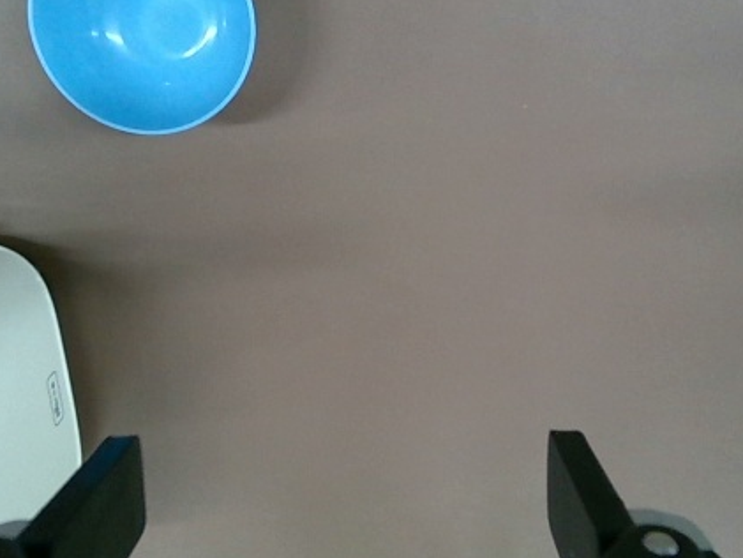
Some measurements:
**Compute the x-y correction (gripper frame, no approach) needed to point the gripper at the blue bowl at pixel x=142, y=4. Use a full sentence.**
Aligning the claw with the blue bowl at pixel x=142, y=4 in the gripper frame takes 15.3 centimetres left and 15.7 centimetres up.

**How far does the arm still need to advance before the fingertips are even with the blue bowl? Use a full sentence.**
The axial distance from the jaws to the blue bowl is 29.5 centimetres.

